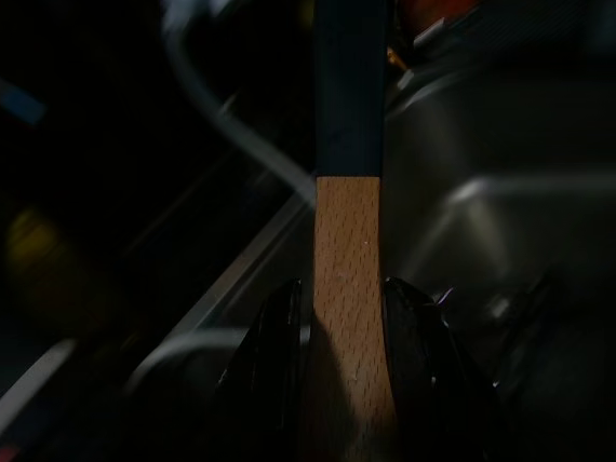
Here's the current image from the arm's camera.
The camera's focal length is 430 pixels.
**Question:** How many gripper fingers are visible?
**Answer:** Two gripper fingers are visible.

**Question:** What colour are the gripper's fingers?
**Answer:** The gripper's fingers are black.

**Question:** What's the camera's distance to the wooden shaft @ x=346, y=262, in cm? Digits only.
**Answer:** 10.5

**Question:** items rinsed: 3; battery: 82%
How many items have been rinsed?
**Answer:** 3 items have been rinsed.

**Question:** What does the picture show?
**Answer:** A gripper holds a long object, part bare wood and part dark, in a dim scene with a blurry metal basin that looks like a sink behind it.

